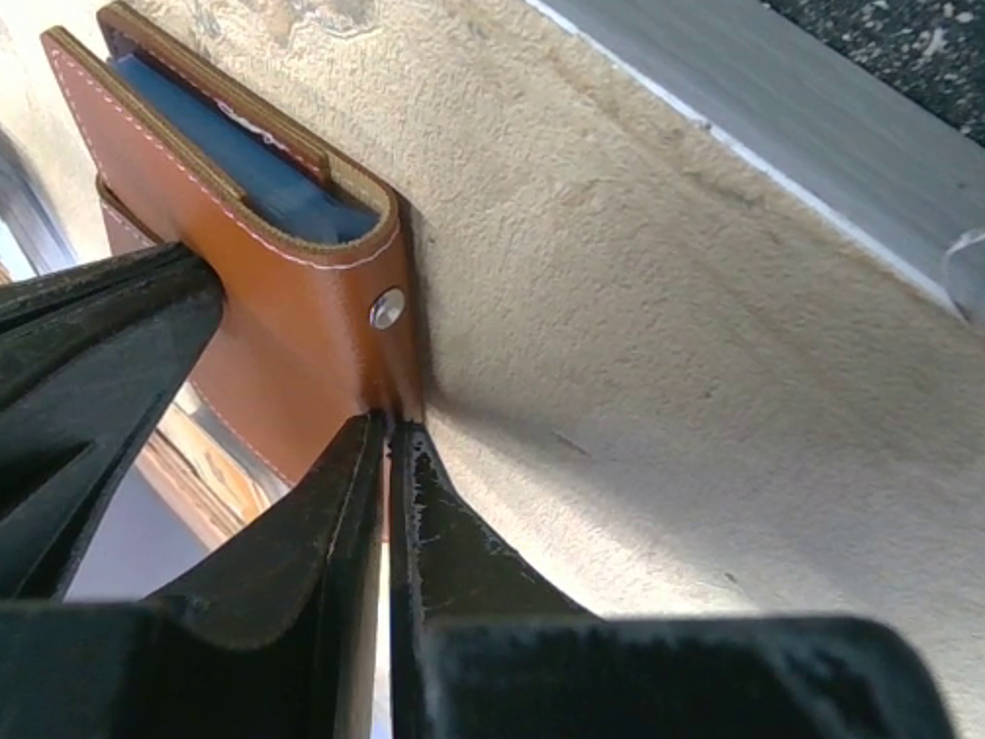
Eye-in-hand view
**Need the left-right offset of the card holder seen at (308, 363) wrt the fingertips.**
Left 1.3 cm

